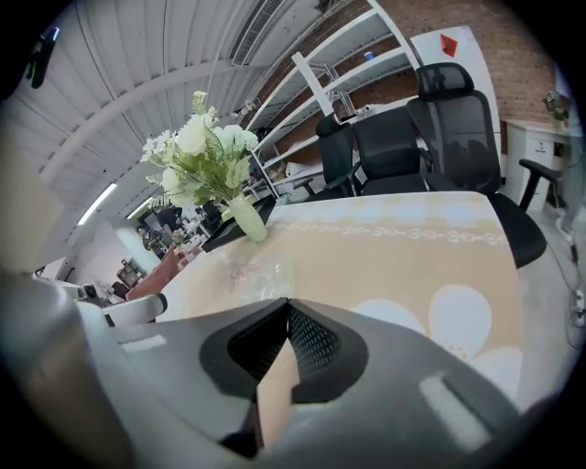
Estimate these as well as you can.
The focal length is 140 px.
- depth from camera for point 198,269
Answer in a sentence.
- Along the camera's viewing axis, point 198,269 is 41.5 centimetres out.
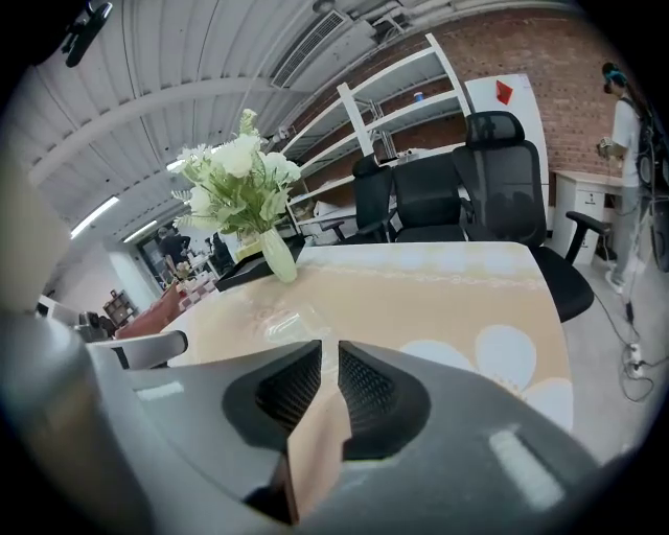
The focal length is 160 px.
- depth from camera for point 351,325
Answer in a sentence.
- Along the camera's viewing axis, point 351,325 is 18.9 centimetres out.
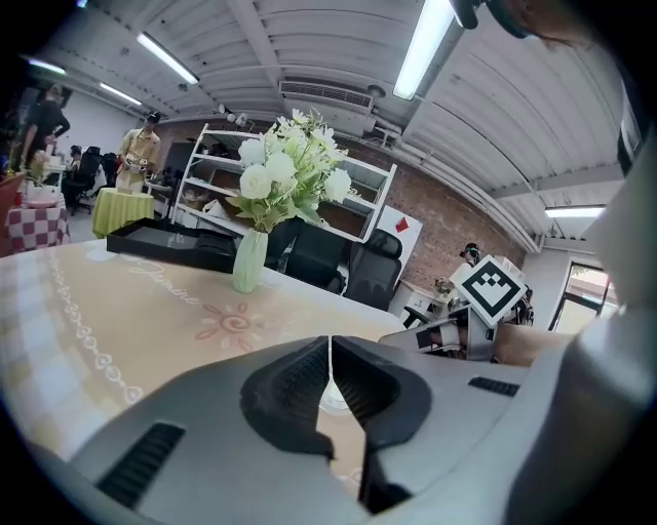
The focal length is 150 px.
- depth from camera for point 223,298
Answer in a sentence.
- Along the camera's viewing axis, point 223,298 is 23.7 centimetres out.
